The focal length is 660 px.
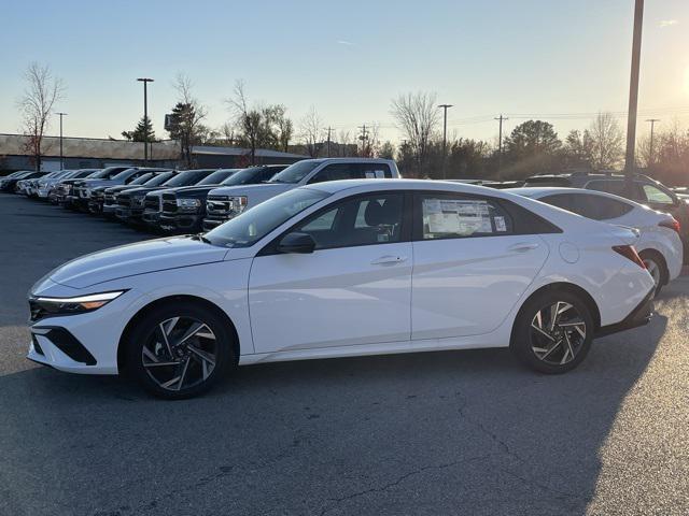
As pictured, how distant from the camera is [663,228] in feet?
29.8

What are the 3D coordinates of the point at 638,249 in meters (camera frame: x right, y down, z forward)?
(4.05, -0.11, 9.01)

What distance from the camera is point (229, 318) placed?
15.8 feet

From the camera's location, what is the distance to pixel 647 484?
3.61 metres

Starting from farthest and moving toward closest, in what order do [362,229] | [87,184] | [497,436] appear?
[87,184], [362,229], [497,436]

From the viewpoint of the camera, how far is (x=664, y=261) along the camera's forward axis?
29.9ft

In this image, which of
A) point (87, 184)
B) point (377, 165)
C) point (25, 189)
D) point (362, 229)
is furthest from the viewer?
point (25, 189)

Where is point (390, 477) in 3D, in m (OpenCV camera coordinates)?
(0.25, 1.23, 3.65)

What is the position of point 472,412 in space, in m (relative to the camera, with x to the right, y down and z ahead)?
(0.91, 1.10, 4.68)

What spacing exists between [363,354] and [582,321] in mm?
1951

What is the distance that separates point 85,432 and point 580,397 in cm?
358

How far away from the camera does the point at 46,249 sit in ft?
45.0

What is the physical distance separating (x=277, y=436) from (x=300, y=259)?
4.47 feet

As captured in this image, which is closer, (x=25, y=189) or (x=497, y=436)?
(x=497, y=436)

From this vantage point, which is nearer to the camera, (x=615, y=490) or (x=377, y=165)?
(x=615, y=490)

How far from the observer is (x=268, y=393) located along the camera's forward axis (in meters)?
5.00

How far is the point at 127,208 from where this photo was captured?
18734 mm

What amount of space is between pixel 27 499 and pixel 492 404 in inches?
122

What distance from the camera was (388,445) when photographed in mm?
4086

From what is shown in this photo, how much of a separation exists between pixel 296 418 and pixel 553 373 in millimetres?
2350

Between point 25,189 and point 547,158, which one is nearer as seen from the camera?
point 25,189

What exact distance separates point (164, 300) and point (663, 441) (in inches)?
138

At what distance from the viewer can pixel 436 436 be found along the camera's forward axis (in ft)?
13.9
